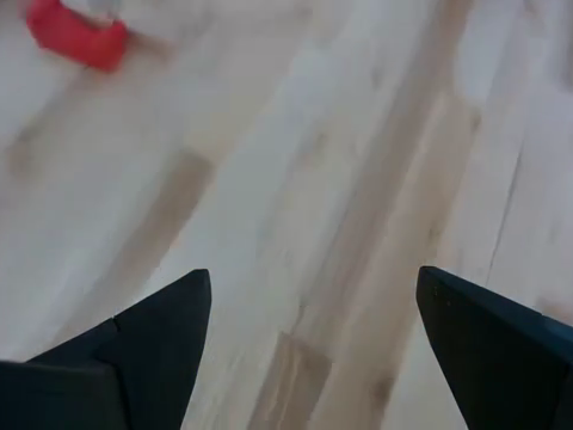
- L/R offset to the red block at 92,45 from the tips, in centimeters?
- left 14.8 cm
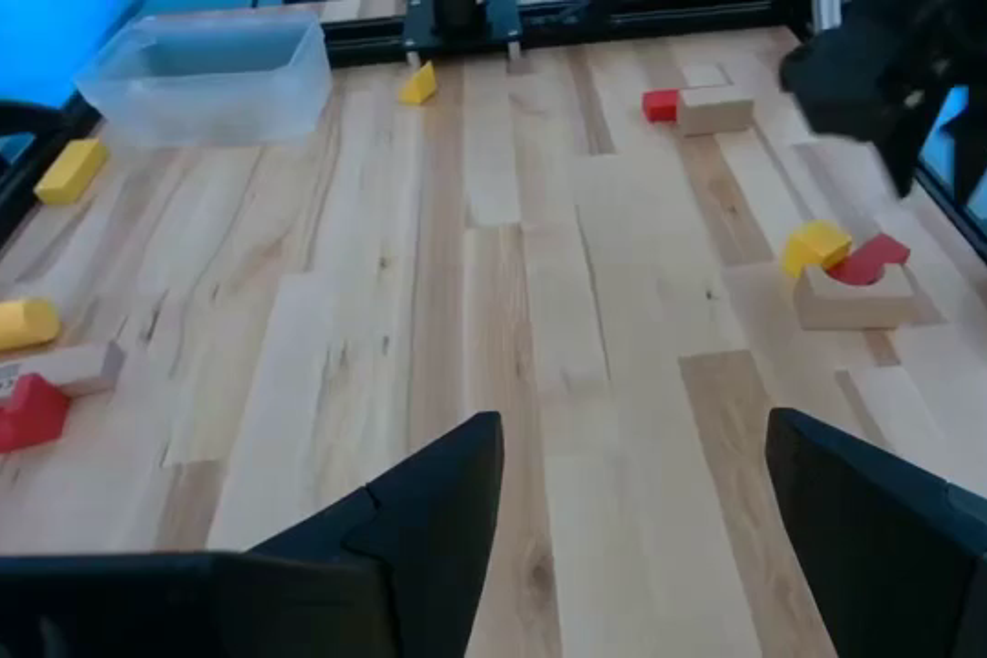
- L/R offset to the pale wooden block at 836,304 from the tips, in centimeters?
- right 14.6 cm
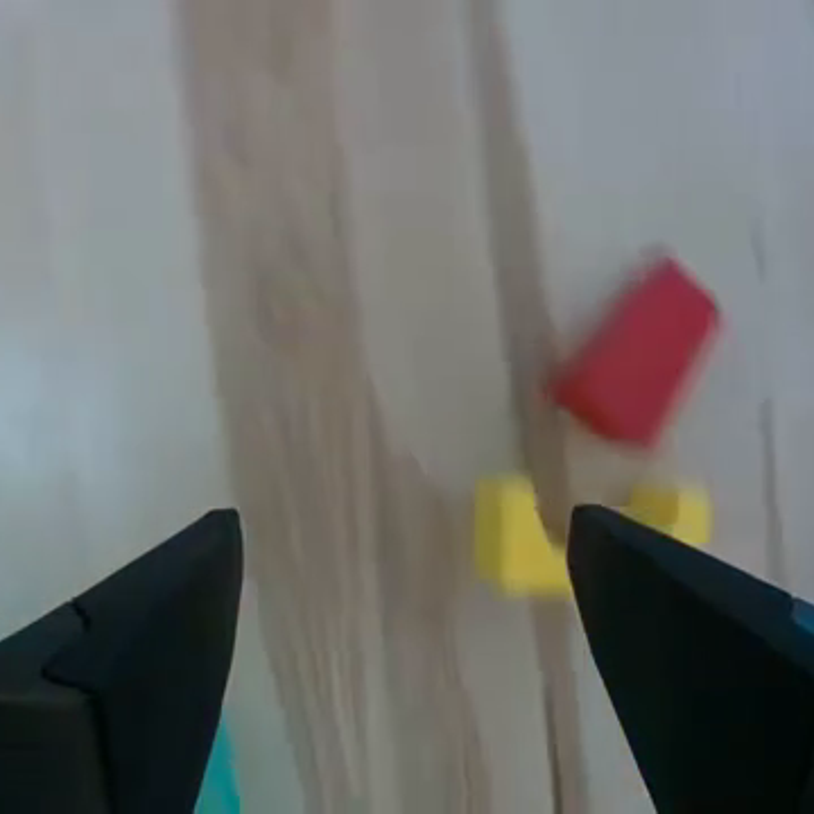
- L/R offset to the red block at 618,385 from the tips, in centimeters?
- right 7.2 cm
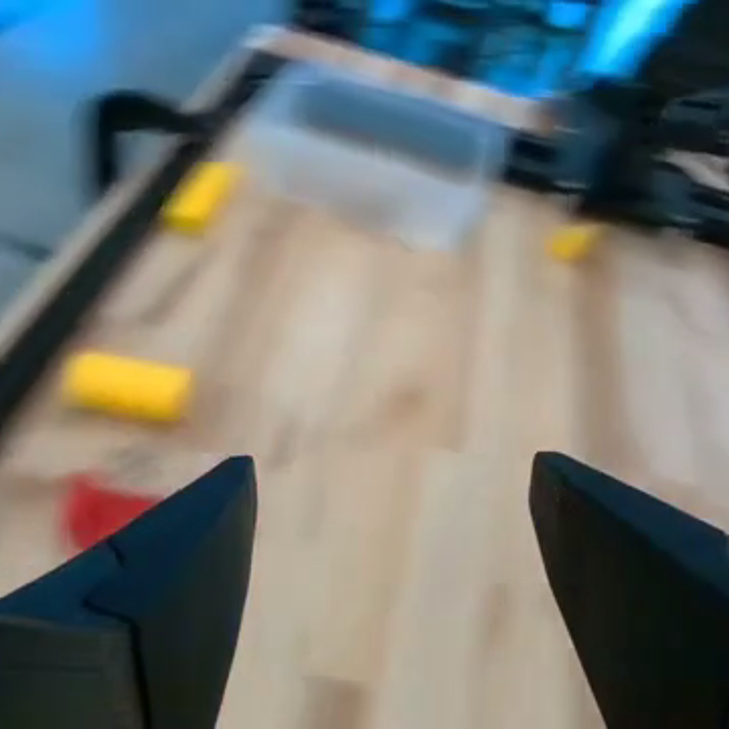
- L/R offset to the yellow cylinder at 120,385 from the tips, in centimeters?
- left 12.7 cm
